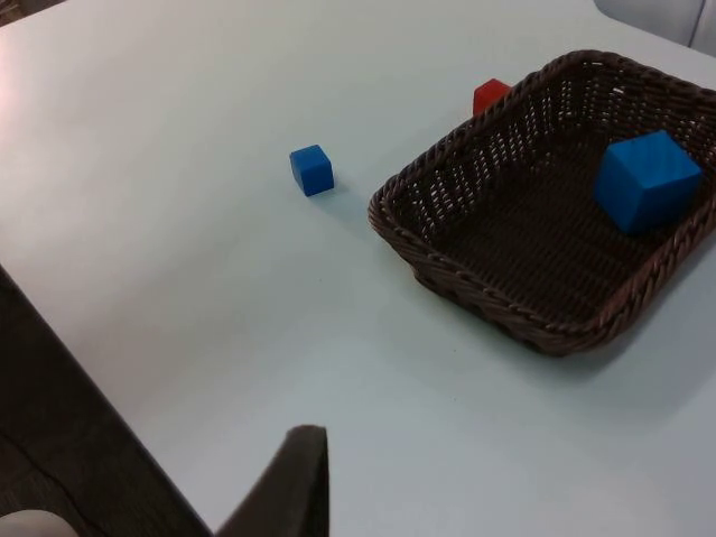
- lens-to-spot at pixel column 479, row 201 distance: 550 mm.
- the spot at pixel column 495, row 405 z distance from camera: 439 mm.
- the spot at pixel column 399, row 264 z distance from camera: 532 mm.
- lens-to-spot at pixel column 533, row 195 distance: 558 mm.
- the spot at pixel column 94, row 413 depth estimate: 1337 mm.
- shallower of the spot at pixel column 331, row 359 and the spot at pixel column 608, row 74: The spot at pixel column 331, row 359.
